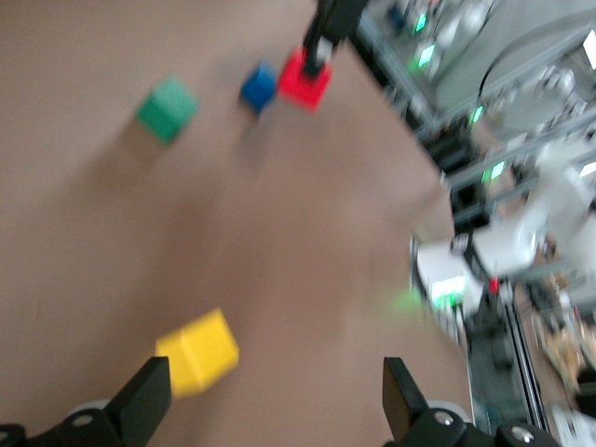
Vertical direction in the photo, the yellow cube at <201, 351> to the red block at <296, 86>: up.
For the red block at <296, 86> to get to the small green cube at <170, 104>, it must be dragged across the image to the left.
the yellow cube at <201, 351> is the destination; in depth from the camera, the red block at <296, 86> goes closer
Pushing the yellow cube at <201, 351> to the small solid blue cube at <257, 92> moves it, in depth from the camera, farther
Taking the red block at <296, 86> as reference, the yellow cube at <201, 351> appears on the left side in the photo.
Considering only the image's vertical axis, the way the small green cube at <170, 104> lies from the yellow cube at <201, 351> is up.
